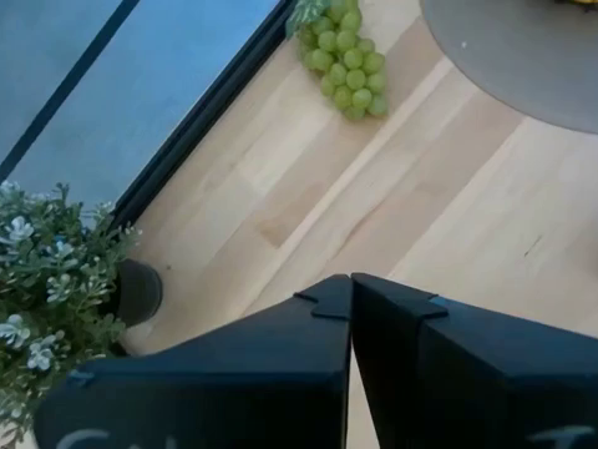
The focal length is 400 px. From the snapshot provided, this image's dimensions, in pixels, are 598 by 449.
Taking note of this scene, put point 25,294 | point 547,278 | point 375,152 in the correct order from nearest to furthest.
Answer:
1. point 25,294
2. point 547,278
3. point 375,152

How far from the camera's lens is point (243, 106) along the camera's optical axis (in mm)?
428

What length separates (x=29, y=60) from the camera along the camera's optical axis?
62.59 inches

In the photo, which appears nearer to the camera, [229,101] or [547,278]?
[547,278]

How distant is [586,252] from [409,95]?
0.206 metres

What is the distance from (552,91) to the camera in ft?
1.143

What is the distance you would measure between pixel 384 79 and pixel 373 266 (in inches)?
6.67

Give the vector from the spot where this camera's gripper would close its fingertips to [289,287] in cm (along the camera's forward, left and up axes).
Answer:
(27.2, 2.1, -3.9)

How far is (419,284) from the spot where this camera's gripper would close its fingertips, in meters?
0.262

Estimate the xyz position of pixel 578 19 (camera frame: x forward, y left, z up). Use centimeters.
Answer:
(35.3, -25.0, 18.3)

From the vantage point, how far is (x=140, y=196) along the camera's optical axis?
16.83 inches

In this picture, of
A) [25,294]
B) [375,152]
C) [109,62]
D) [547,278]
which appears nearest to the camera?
[25,294]

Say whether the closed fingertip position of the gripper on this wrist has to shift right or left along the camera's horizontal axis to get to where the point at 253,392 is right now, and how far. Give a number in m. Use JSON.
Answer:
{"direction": "left", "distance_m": 0.017}

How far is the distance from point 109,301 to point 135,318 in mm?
58

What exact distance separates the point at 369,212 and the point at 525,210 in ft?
0.438

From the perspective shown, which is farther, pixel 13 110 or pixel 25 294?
pixel 13 110

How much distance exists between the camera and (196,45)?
4.519ft

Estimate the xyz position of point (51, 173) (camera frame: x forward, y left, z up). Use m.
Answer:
(1.468, 0.892, 0.182)

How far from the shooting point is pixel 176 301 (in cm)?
40.6

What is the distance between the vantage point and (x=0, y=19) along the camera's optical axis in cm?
167.4

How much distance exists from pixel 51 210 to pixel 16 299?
68 mm

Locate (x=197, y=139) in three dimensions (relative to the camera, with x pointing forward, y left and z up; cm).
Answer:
(42.9, 10.7, 9.0)

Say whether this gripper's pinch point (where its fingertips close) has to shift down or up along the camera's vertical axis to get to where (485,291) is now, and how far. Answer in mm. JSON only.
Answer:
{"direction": "down", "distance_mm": 36}

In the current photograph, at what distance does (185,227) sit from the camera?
41.9 cm

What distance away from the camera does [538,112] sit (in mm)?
349

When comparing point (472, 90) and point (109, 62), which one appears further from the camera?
point (109, 62)

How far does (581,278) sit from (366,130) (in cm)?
22.4
